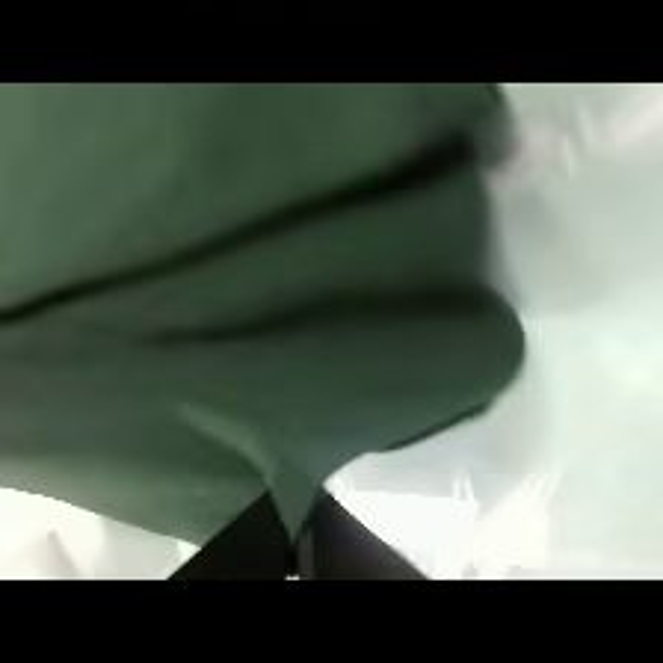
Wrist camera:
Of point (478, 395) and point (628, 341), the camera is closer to point (628, 341).
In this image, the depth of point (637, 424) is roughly 19.1 cm.
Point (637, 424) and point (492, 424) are 4.7 cm apart.
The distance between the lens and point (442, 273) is 21.6 cm.
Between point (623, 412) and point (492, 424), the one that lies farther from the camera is point (492, 424).
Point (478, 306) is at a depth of 21.3 cm.
